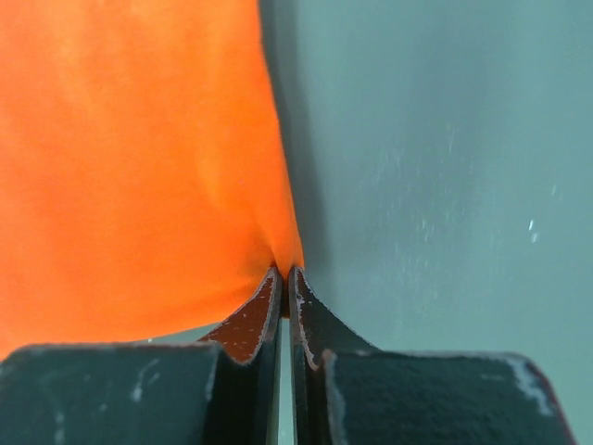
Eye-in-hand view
How far from the camera would you say pixel 131,109 is?
Answer:
roughly 134 millimetres
Say the depth of the orange cloth @ 139,158.
Answer:
roughly 139 millimetres
Distance of pixel 21,334 from the lens?
Answer:
roughly 157 millimetres
Would you say pixel 143,75 lies more than 200 millimetres from where the camera is? Return a boolean.
Answer:
false
I need the actual distance from the orange cloth @ 139,158 to pixel 223,317, not the on-screen one.
Answer:
roughly 73 millimetres
I want to know how far pixel 181,100 is from the camera.
Answer:
roughly 133 millimetres
Can you tell how far pixel 223,317 is from the camera?
Answer:
roughly 155 millimetres
